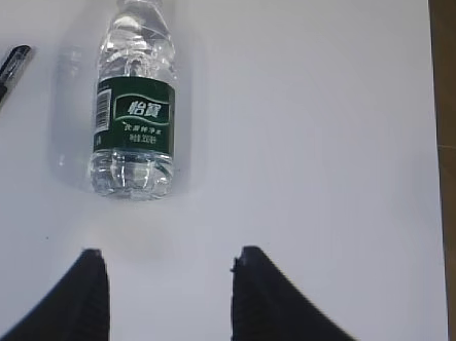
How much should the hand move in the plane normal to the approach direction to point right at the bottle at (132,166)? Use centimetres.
2.2 cm to the left; 7.9 cm down.

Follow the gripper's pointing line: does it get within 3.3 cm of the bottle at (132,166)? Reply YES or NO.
NO.

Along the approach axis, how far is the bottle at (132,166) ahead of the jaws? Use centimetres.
21.9 cm.

